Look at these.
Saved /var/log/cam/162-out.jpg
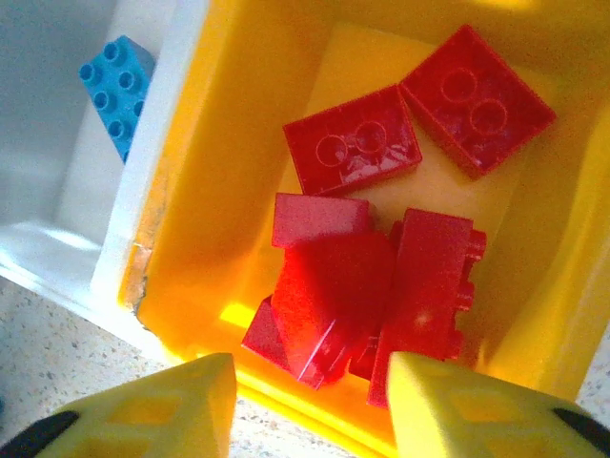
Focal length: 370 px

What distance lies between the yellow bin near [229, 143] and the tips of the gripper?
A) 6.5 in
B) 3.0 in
B) 3.0 in
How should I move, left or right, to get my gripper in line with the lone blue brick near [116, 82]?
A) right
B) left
B) left
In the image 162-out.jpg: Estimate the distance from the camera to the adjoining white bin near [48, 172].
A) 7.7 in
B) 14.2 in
A) 7.7 in
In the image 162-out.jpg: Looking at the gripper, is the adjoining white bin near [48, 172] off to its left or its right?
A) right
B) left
B) left
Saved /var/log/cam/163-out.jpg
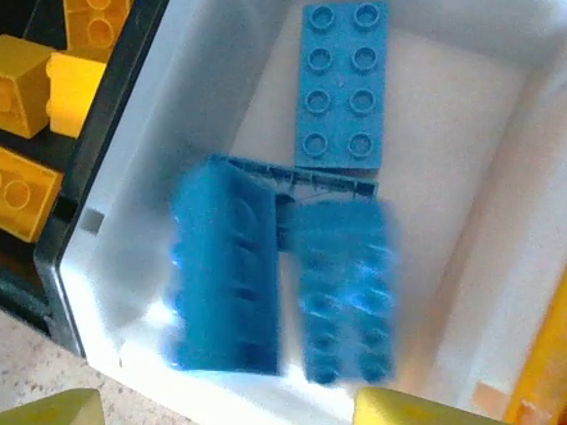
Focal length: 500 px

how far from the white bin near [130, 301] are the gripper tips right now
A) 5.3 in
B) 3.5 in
B) 3.5 in
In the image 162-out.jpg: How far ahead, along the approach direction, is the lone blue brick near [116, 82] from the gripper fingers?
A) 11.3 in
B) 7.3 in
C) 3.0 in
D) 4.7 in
D) 4.7 in
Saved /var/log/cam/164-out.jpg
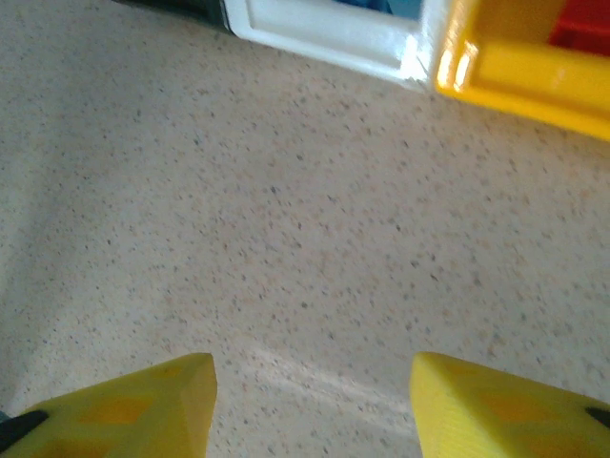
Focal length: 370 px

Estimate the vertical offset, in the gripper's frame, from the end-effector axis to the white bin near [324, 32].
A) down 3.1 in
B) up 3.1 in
B) up 3.1 in
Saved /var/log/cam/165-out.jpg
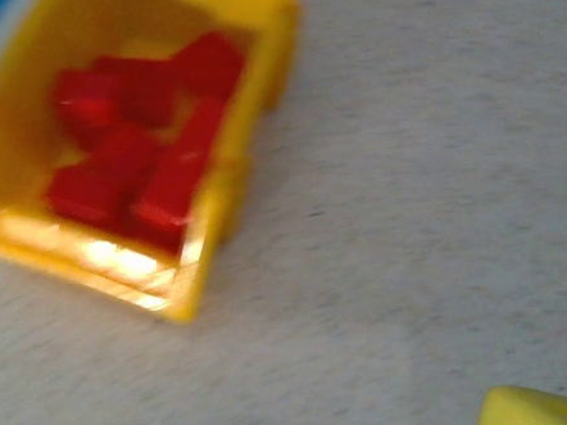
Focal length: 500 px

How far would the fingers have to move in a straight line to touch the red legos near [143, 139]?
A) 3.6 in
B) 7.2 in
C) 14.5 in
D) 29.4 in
B) 7.2 in
